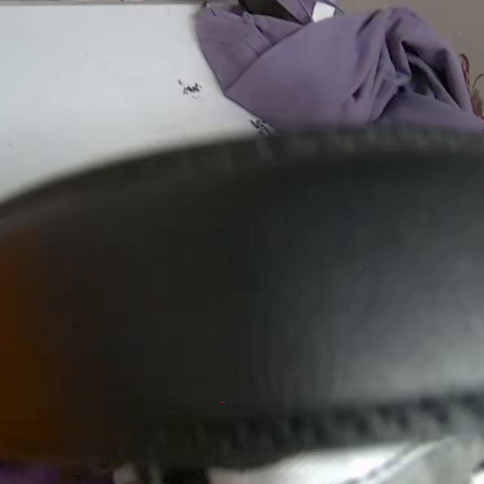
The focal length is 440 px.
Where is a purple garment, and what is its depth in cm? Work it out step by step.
Position in the image: (362, 67)
Edge pixels: (201, 48), (453, 51)
Size in the image = sqrt((453 - 201)^2 + (51 - 48)^2) = 252 px
Real size ≈ 29.0 cm
Distance = focal length * real size / size in the image = 440 * 29.0 / 252 = 50.6 cm
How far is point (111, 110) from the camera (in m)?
0.432
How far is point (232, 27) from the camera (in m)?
0.509
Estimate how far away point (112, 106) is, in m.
0.435
